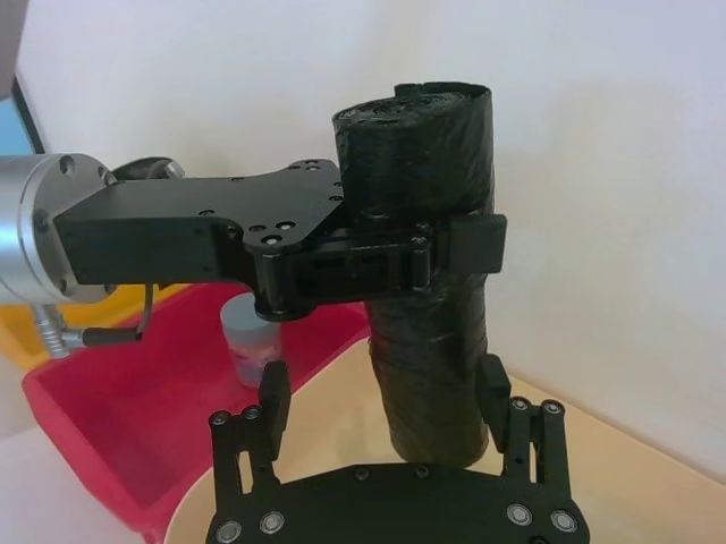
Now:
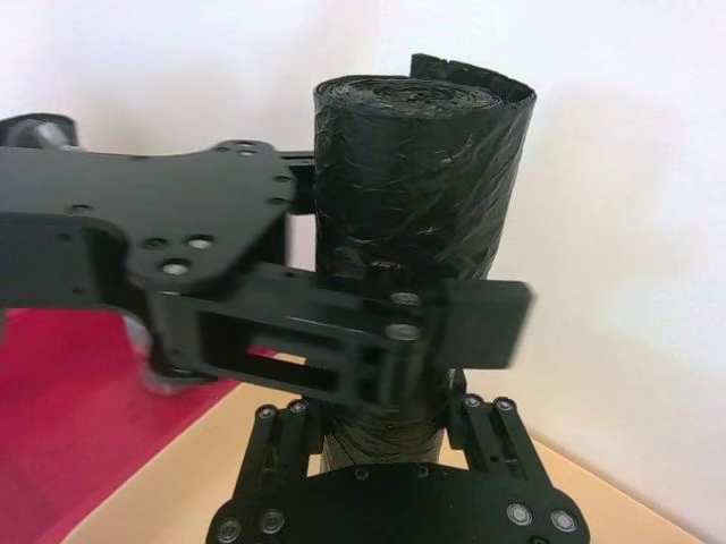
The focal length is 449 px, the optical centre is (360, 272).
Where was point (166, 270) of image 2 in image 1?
[266, 242]
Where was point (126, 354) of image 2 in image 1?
[220, 354]
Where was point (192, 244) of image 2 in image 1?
[280, 227]
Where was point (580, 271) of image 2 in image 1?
[618, 251]
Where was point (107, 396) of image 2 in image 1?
[207, 389]
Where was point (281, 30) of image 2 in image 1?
[336, 66]
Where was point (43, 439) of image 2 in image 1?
[160, 424]
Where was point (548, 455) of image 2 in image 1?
[607, 431]
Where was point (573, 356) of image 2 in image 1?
[621, 333]
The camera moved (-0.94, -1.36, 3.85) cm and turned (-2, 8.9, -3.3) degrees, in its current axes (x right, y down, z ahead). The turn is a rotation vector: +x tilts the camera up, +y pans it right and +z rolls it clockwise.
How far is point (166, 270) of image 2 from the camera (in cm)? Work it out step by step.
Match in image 1: (266, 242)
Lens distortion: small
Without the rotation = (266, 242) rotated by (2, -8.9, 3.3) degrees = (192, 217)
Disparity in y = 217 − 270 = -53 px
Pixels from centre = 217 − 272 = -55 px
Depth = (focal length × move down − pixels from centre × move ahead) / disparity = (449 × (-1.36) − (-55) × 3.85) / (-53) = (-610.64 − (-211.75)) / (-53) = -398.89 / (-53) = 7.5 cm
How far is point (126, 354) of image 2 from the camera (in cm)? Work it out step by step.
Match in image 1: (220, 354)
Lens distortion: small
Without the rotation = (220, 354) rotated by (2, -8.9, 3.3) degrees = (136, 332)
Disparity in y = 332 − 354 = -22 px
Pixels from centre = 332 − 272 = 60 px
Depth = (focal length × move down − pixels from centre × move ahead) / disparity = (449 × (-1.36) − 60 × 3.85) / (-22) = (-610.64 − 231) / (-22) = -841.64 / (-22) = 38.3 cm
